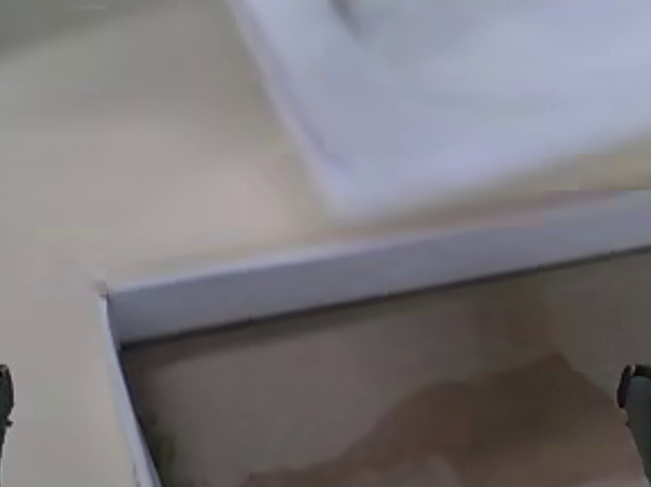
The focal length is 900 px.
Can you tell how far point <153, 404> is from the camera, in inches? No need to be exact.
7 inches.
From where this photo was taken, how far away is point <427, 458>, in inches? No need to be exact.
7 inches.
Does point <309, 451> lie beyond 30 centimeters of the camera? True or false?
False.
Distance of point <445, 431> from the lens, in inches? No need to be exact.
8 inches.
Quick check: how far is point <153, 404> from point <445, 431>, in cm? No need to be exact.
6 centimeters.
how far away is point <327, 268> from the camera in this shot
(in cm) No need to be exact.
20 centimeters.
